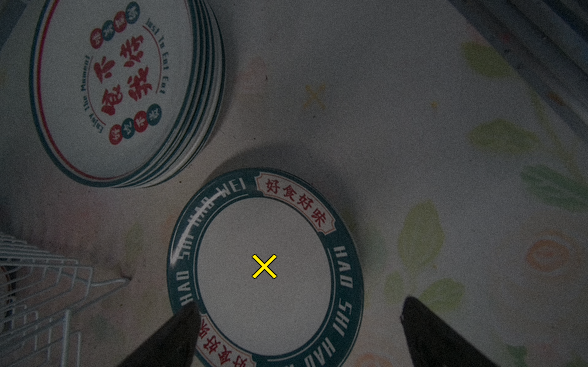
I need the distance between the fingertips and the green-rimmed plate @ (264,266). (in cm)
10.6 centimetres
